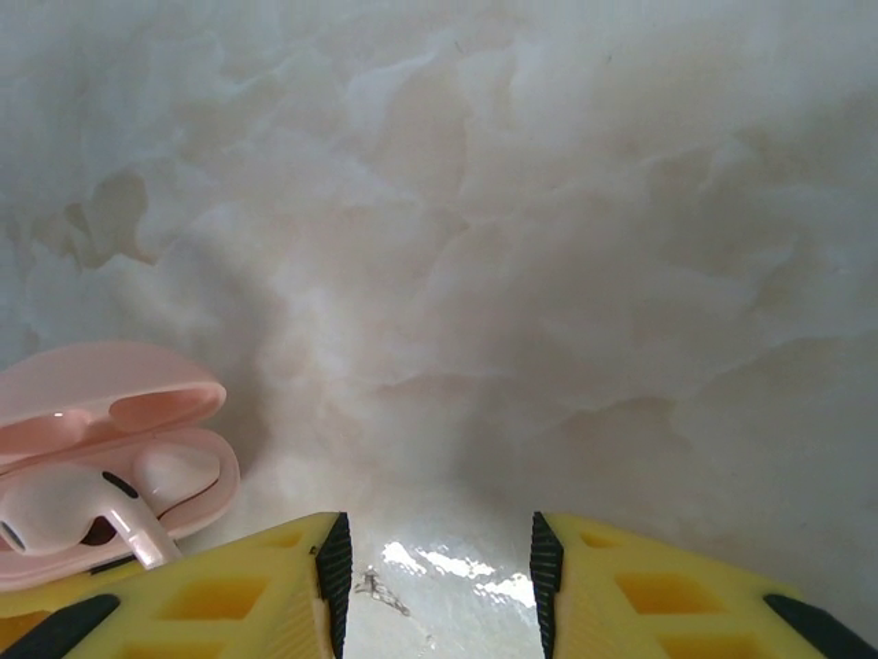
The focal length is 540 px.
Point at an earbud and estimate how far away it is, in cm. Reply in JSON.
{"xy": [172, 472], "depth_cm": 10.9}
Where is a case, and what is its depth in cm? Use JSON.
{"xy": [89, 404], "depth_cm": 10.0}
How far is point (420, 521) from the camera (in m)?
0.112
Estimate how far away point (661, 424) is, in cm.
9.0
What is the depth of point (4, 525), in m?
0.090
